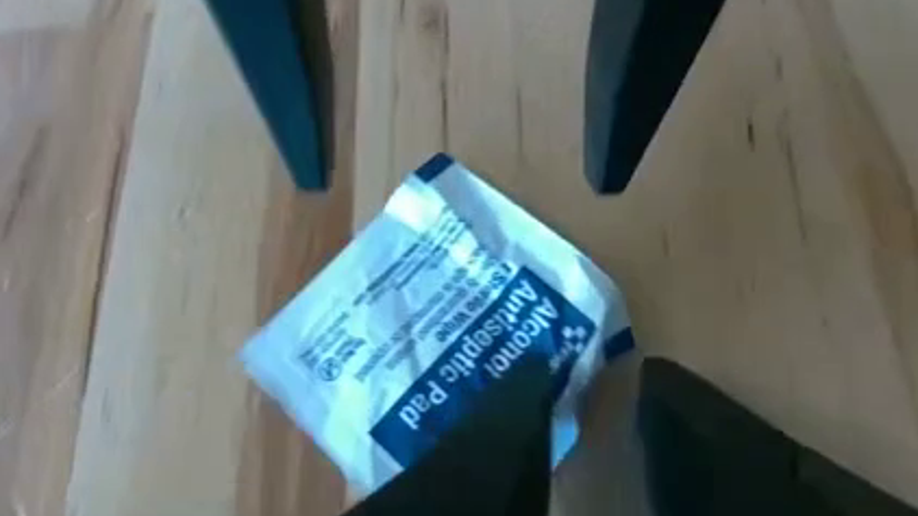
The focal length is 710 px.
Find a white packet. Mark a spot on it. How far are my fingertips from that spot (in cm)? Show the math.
Where the fingertips would meet: at (610, 395), depth ≈ 11.0 cm
White packet: at (460, 290), depth ≈ 11.7 cm
Ahead = object depth − fingertip depth = 11.7 − 11.0 = 0.7 cm
Right of the fingertips ≈ -2.4 cm
Down from the fingertips ≈ -1.6 cm
Distance = √(ahead² + right² + down²) = √(0.7² + (-2.4)² + (-1.6)²) = 3.0 cm
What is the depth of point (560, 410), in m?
0.109
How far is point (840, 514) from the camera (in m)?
0.061
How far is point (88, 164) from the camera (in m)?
0.132
